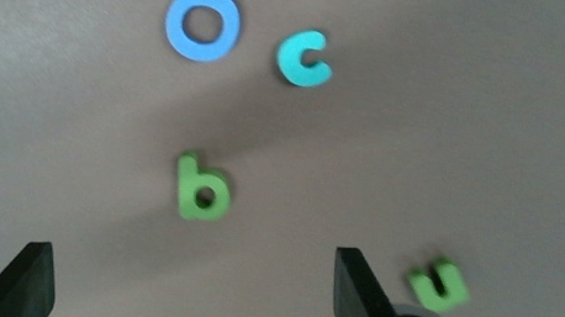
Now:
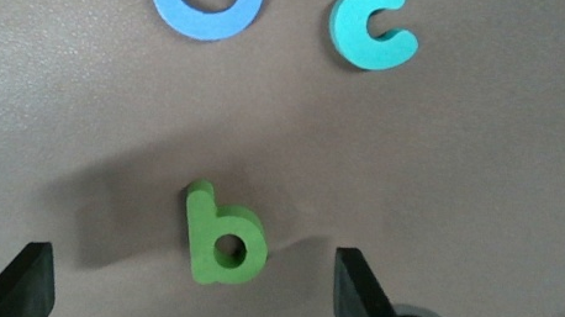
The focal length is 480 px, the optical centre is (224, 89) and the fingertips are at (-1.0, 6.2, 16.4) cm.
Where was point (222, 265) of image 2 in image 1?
[200, 207]
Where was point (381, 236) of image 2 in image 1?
[304, 193]
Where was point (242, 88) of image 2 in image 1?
[219, 91]
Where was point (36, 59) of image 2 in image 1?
[86, 65]
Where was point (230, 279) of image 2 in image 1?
[204, 217]
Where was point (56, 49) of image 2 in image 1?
[98, 59]
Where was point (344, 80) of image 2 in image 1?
[284, 91]
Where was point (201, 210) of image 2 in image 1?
[188, 169]
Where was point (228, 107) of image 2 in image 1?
[210, 103]
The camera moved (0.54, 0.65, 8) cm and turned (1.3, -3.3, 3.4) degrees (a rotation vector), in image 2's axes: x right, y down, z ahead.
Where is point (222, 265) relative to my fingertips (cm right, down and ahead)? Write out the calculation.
Match in image 1: (200, 207)
Lens distortion: small
With the camera's turn undone = (200, 207) rotated by (-1.3, 3.3, -3.4) degrees = (235, 219)
Disparity in y = 219 - 265 = -46 px
Pixels from centre = 219 - 89 = 130 px
Depth = (focal length * move down - pixels from centre * move ahead) / disparity = (480 * 0.65 - 130 * 8) / (-46) = (312 - 1040) / (-46) = -728 / (-46) = 15.8 cm
Right of the camera = (x - centre x) * depth / focal length = (222 - 224) * 15.8 / 480 = -0.1 cm
Down from the camera = (y - centre y) * depth / focal length = (265 - 89) * 15.8 / 480 = 5.8 cm
From the fingertips = (right, down, depth) - fingertips = (-0.1, 5.8, 15.8) - (-1.0, 6.2, 16.4) = (0.9, -0.4, -0.6) cm
Would closing now pinch that exact spot? yes
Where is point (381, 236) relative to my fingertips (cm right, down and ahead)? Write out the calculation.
Match in image 1: (304, 193)
Lens distortion: small
With the camera's turn undone = (304, 193) rotated by (-1.3, 3.3, -3.4) degrees = (340, 200)
Disparity in x = 340 - 381 = -41 px
Pixels from centre = 340 - 224 = 116 px
Depth = (focal length * move right - pixels from centre * move ahead) / disparity = (480 * 0.54 - 116 * 8) / (-41) = (259.2 - 928) / (-41) = -668.8 / (-41) = 16.3 cm
Right of the camera = (x - centre x) * depth / focal length = (381 - 224) * 16.3 / 480 = 5.3 cm
Down from the camera = (y - centre y) * depth / focal length = (236 - 89) * 16.3 / 480 = 5.0 cm
From the fingertips = (right, down, depth) - fingertips = (5.3, 5.0, 16.3) - (-1.0, 6.2, 16.4) = (6.3, -1.2, -0.1) cm
Would closing now pinch that exact spot? no
